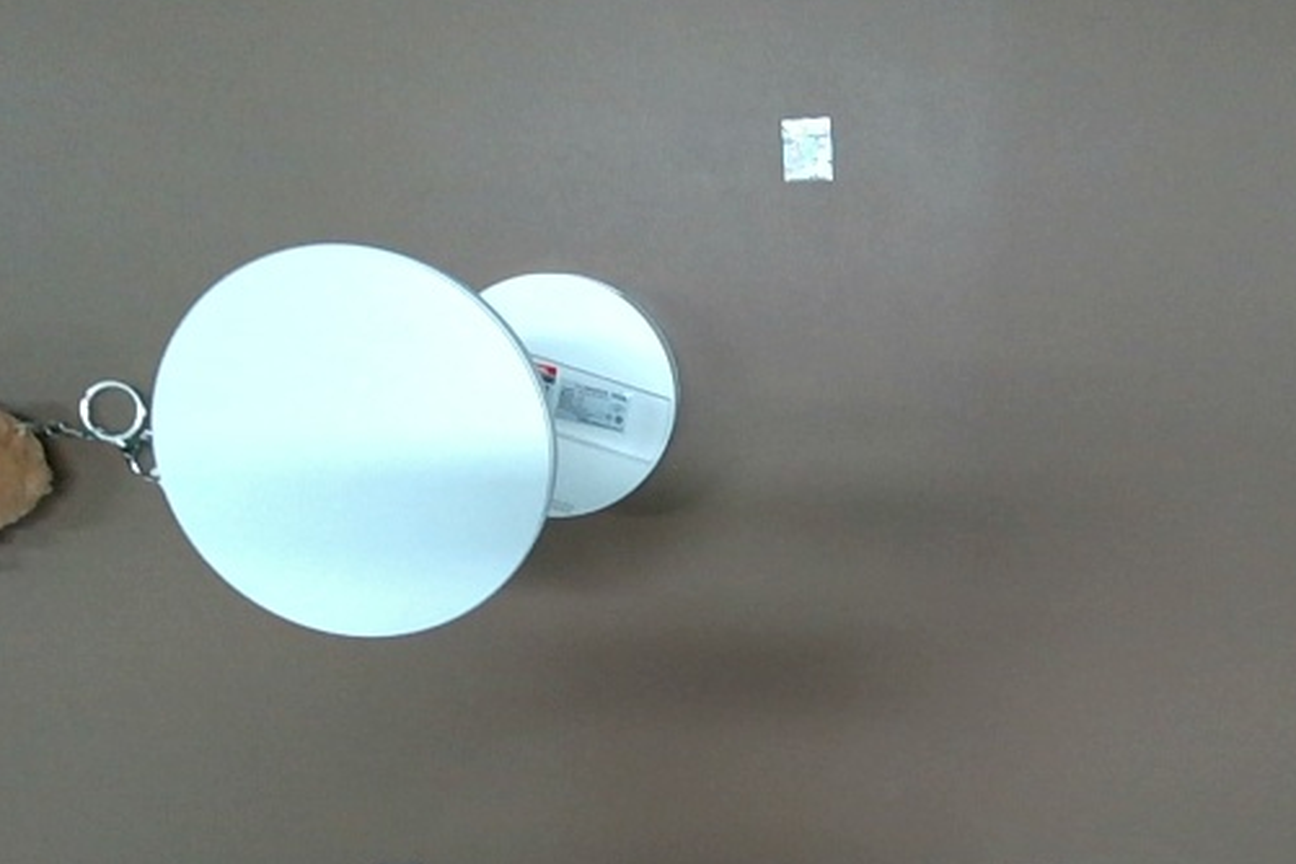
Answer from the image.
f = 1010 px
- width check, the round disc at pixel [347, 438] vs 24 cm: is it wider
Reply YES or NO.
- NO
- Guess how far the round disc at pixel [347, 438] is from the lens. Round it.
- 0.29 m
